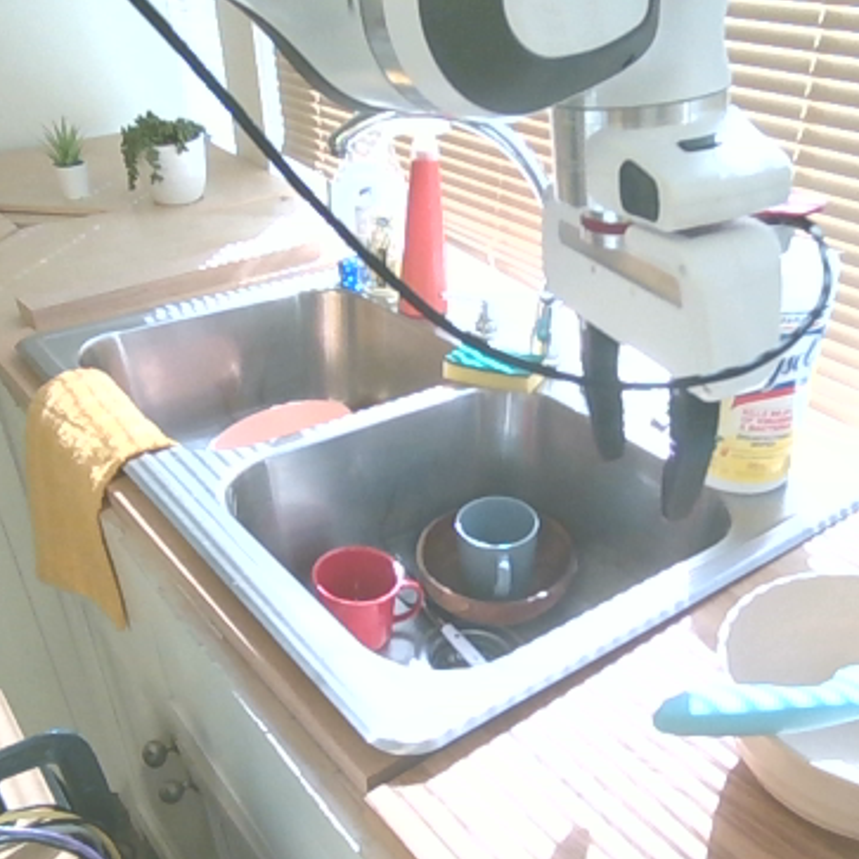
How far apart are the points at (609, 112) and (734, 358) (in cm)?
12.5
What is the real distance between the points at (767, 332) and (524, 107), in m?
0.149
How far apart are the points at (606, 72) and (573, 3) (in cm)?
3.6
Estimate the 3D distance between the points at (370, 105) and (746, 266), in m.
0.198
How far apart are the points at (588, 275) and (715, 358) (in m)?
0.131
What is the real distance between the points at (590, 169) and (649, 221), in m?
0.046
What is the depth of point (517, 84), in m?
0.363
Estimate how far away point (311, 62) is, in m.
0.440
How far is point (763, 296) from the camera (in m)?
0.419
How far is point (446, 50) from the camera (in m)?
0.354
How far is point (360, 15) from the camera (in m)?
0.384
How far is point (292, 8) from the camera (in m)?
0.418
